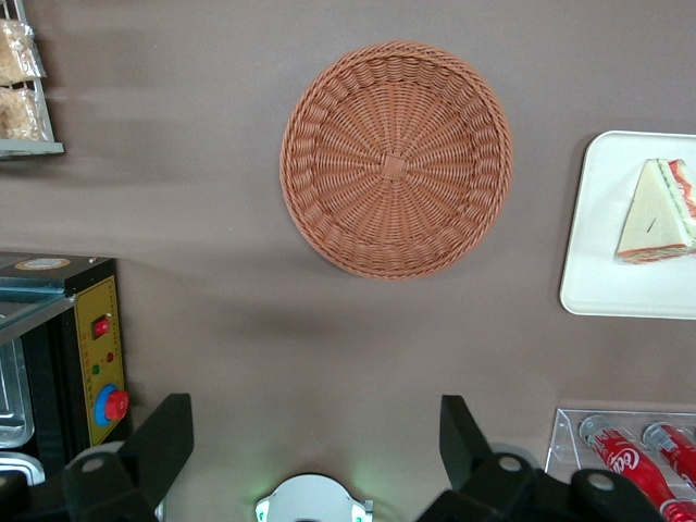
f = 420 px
the point at column 581, row 65 range from camera - 0.555 metres
range the point at column 446, row 115 to the basket at pixel column 398, row 159 - 0.083 metres
measured depth of the basket at pixel column 398, row 159 - 0.567 metres
the point at column 469, row 496-the point at column 446, row 115 closer to camera - The point at column 469, row 496
nearer to lens (the point at column 554, row 297 / the sandwich at pixel column 657, row 211) - The sandwich at pixel column 657, row 211
